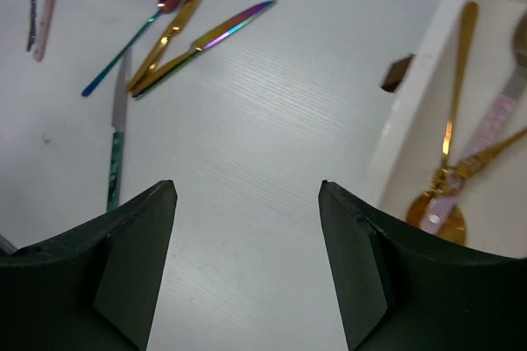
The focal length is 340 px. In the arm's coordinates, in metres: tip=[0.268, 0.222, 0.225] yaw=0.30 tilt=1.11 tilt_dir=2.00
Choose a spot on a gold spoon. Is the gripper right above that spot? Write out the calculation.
Gold spoon: pixel (454, 232)
Where the gripper would land: (302, 209)
Gap right in the picture ~ 0.118 m
Gap up in the picture ~ -0.022 m
Picture right, in the arm's axes = (cos(yaw), sin(yaw)) = (cos(0.30), sin(0.30)) = (0.955, 0.296)
Picture up, in the arm's axes = (-sin(yaw), cos(yaw)) = (-0.296, 0.955)
Move = gap right * picture right + gap up * picture up = 0.118 * (0.955, 0.296) + (-0.022) * (-0.296, 0.955) = (0.119, 0.014) m
New position = tip + move = (0.268, 0.222) + (0.119, 0.014) = (0.387, 0.236) m
Distance to move = sqrt(0.119**2 + 0.014**2) = 0.120 m
Lined up (within 0.02 m)? 0.120 >= 0.02, so no
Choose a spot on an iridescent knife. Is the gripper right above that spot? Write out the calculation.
Iridescent knife: pixel (226, 29)
Where the gripper would land: (302, 209)
Gap right in the picture ~ -0.084 m
Gap up in the picture ~ 0.222 m
Picture right, in the arm's axes = (cos(yaw), sin(yaw)) = (cos(0.30), sin(0.30)) = (0.955, 0.296)
Picture up, in the arm's axes = (-sin(yaw), cos(yaw)) = (-0.296, 0.955)
Move = gap right * picture right + gap up * picture up = -0.084 * (0.955, 0.296) + 0.222 * (-0.296, 0.955) = (-0.146, 0.187) m
New position = tip + move = (0.268, 0.222) + (-0.146, 0.187) = (0.122, 0.409) m
Distance to move = sqrt((-0.146)**2 + 0.187**2) = 0.237 m
Lined up (within 0.02 m)? 0.237 >= 0.02, so no
